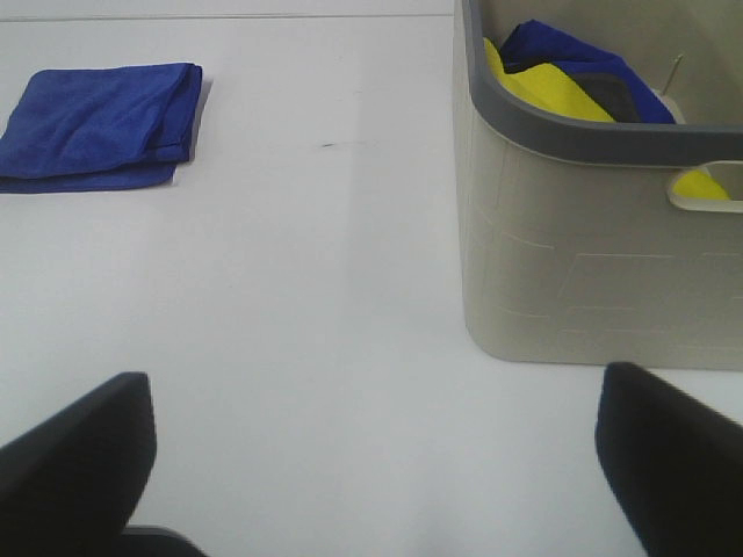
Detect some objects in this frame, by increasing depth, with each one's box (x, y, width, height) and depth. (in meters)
- beige plastic bin: [454, 0, 289, 369], 0.286 m
- yellow cloth: [484, 38, 246, 163], 0.459 m
- folded blue cloth: [0, 63, 202, 130], 0.533 m
- dark blue cloth: [499, 20, 176, 104], 0.546 m

